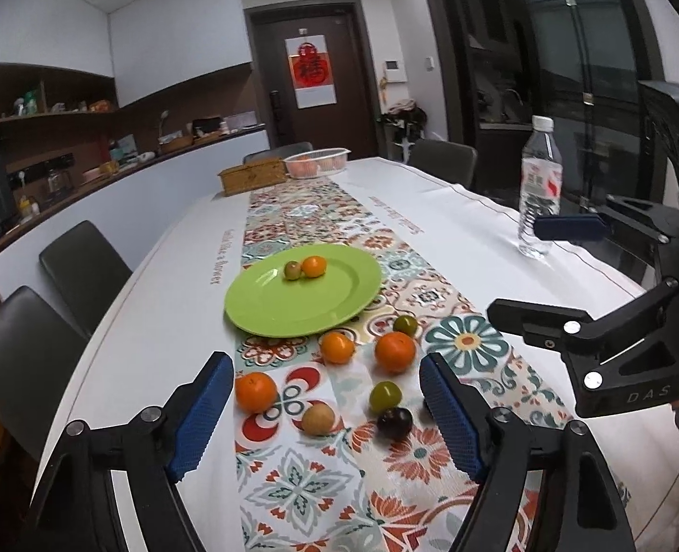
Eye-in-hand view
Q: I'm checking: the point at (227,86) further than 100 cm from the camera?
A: yes
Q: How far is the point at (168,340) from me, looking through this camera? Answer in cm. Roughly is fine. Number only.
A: 35
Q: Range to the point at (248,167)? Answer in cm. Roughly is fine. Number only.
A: 101
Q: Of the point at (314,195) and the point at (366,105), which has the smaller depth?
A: point at (314,195)
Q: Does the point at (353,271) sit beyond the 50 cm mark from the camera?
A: no
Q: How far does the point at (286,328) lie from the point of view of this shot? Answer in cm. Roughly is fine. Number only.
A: 32
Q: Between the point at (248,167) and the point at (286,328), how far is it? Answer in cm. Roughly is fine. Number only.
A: 88
